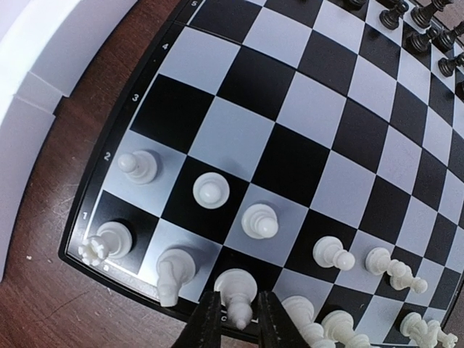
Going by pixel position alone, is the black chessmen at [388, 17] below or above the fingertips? In the picture, the black chessmen at [388, 17] is above the fingertips.
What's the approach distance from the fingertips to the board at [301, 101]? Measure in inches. 2.4 in ahead.
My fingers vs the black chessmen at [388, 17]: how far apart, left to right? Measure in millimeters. That's 104 mm to the right.
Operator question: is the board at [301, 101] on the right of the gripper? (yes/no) Yes.
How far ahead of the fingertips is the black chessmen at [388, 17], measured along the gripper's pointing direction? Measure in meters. Roughly 0.094 m ahead of the tips.
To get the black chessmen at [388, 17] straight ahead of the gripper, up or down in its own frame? You'd move up.
